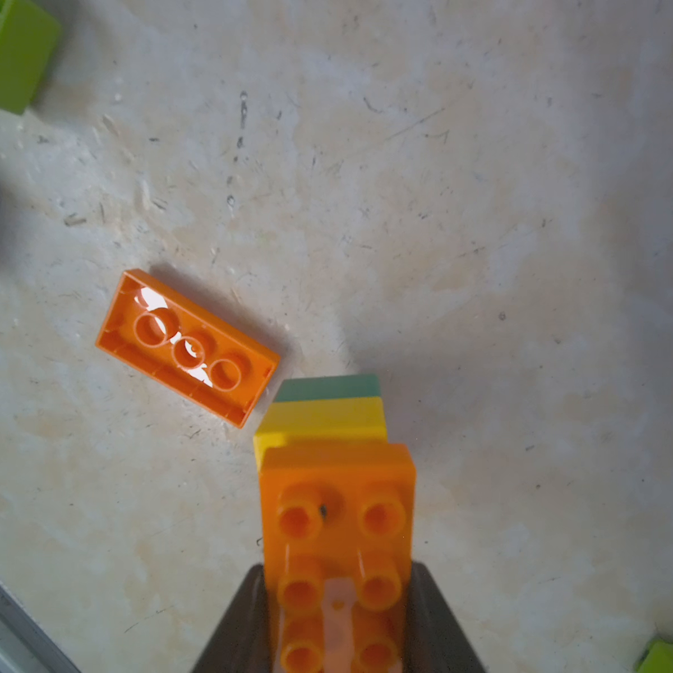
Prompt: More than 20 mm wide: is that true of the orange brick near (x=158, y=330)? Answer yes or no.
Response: yes

